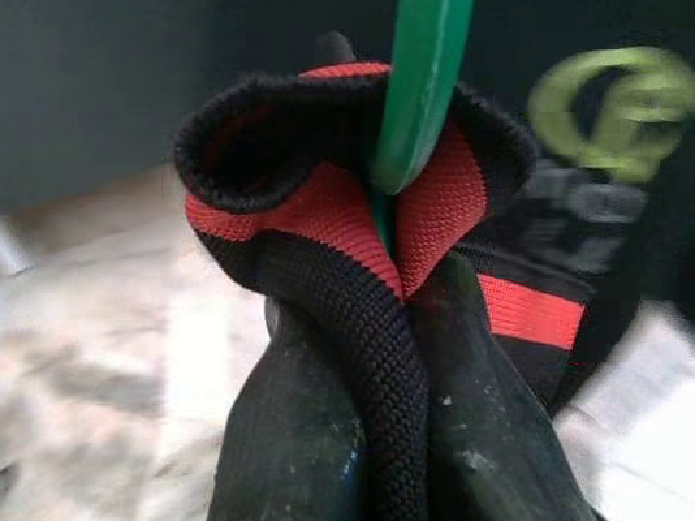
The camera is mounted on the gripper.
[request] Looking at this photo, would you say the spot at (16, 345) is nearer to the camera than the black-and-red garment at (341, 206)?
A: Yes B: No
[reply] B: No
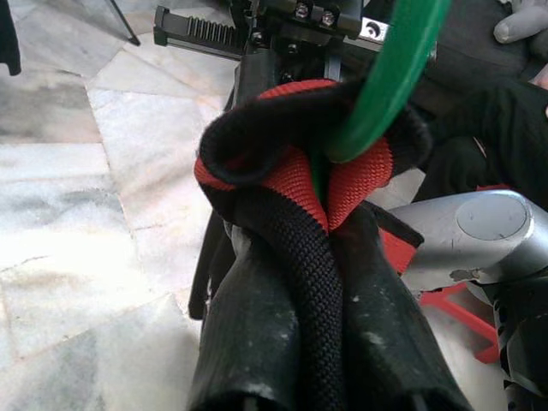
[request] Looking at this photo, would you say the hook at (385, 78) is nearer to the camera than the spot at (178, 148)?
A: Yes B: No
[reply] A: Yes
